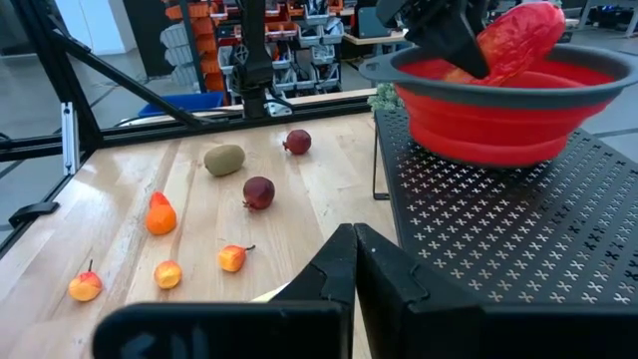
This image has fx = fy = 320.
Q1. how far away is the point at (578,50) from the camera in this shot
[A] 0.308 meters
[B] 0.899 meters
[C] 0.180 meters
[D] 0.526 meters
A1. [A]

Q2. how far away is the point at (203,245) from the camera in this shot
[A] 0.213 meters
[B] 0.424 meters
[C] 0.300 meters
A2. [B]

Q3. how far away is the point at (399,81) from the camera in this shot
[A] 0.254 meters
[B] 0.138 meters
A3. [A]

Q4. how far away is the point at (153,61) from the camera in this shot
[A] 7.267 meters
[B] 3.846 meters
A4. [B]

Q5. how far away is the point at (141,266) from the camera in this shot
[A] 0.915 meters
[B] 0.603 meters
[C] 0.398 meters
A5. [C]

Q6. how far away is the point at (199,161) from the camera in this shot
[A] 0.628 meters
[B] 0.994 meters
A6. [A]

